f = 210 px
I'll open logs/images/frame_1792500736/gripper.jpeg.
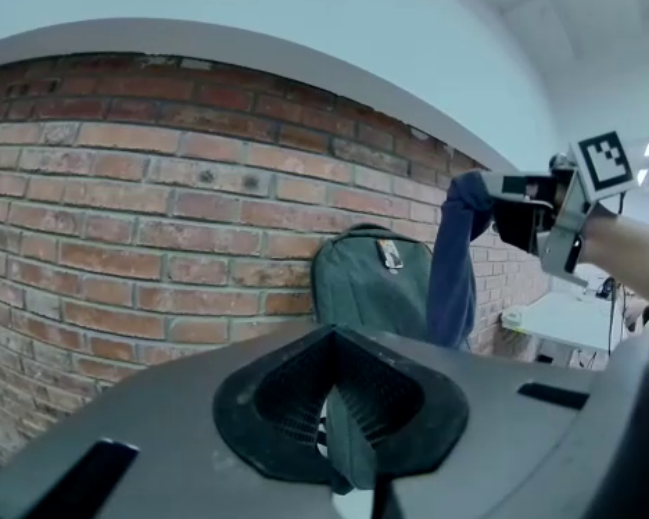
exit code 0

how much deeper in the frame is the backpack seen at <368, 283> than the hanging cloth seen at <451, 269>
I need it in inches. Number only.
4.4
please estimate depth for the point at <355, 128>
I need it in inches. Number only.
17.3
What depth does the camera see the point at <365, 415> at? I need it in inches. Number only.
3.6
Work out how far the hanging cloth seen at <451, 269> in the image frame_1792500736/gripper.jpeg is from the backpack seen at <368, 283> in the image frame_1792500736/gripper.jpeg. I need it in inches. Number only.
5.7
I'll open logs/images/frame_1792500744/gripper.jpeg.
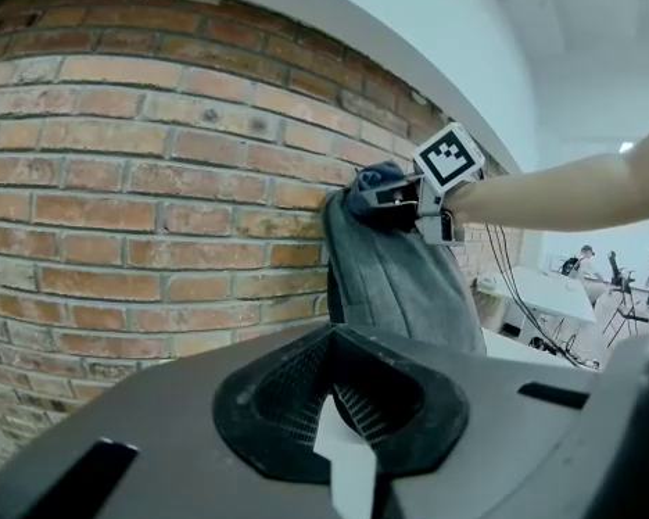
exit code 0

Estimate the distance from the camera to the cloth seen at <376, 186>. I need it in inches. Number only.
11.6
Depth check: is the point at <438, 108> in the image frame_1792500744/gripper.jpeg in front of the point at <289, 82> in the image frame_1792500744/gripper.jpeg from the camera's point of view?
No.
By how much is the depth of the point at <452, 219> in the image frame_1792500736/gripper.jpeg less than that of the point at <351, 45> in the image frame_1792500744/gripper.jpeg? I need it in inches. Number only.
2.2
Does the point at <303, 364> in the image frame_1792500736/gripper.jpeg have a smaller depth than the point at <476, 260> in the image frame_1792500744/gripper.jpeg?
Yes.
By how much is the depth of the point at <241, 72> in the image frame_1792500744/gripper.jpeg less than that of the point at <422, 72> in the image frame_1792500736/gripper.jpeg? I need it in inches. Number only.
2.8
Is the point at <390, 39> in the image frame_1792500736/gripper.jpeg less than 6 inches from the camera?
No.
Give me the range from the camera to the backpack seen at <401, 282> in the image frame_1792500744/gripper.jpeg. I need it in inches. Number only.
11.4
